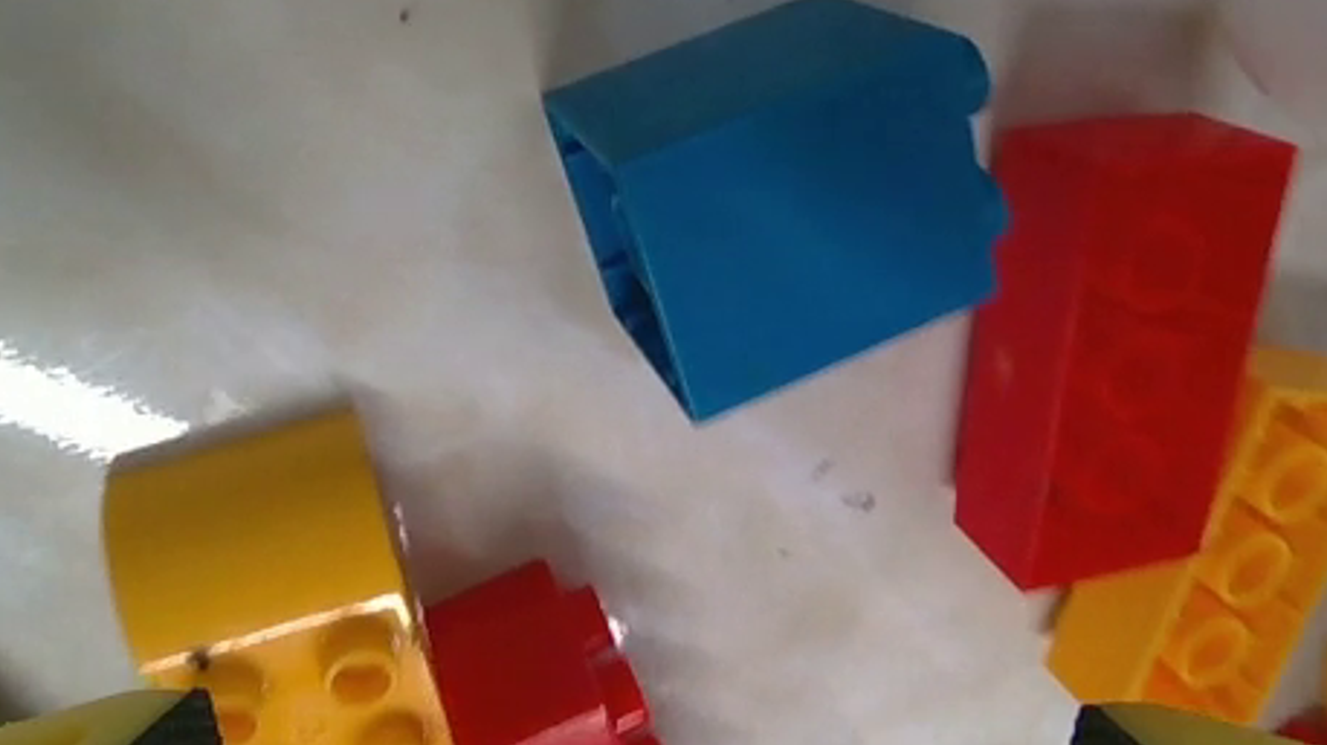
[request] teleop here, will the larger blue lego at <786, 198> fit between the pads at 3 centimetres open? Return a boolean.
[reply] false
[request] Where along the depth axis is the orange lego at <1186, 633>, counting from the camera?
[reply] Its depth is about 18.3 centimetres.
[request] Along the viewing direction, how far away is the larger blue lego at <786, 198>?
[reply] Roughly 11.7 centimetres from the viewpoint.
